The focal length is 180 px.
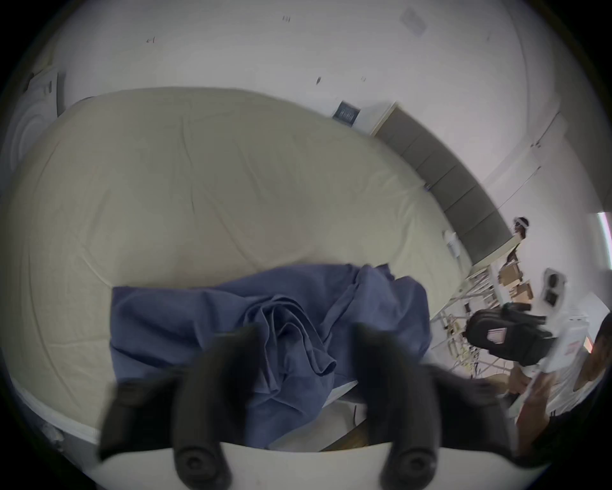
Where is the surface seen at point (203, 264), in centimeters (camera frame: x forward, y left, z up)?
(20.2, 12.7, -2.4)

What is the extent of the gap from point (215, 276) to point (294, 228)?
0.15m

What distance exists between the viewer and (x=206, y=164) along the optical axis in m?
0.28

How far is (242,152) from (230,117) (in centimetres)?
20.2

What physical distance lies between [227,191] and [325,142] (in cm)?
46.3

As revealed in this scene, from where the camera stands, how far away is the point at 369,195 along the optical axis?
500 millimetres

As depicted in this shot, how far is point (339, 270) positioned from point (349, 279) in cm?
2.1

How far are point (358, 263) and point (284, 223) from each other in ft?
0.51

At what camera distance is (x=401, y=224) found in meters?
0.51

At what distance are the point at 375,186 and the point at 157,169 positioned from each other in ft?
1.95

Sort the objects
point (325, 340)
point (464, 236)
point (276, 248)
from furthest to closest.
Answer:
point (464, 236) → point (276, 248) → point (325, 340)

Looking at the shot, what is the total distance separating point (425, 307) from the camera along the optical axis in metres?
0.23

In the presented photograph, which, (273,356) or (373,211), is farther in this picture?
(373,211)

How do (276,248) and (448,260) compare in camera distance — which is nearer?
(276,248)

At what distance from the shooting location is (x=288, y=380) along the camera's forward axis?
0.13 metres

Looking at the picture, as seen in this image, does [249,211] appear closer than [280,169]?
Yes

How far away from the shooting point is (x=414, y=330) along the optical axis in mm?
211

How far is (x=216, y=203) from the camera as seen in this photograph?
0.25 m

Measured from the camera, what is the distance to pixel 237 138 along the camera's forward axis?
36.9 cm

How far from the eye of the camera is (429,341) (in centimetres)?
19.6

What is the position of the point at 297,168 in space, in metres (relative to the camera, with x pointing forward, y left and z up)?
(0.402, 0.019, 0.181)

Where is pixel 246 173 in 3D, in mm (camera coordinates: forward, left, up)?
(319, 114, 139)

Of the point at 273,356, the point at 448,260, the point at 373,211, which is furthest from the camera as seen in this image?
the point at 448,260
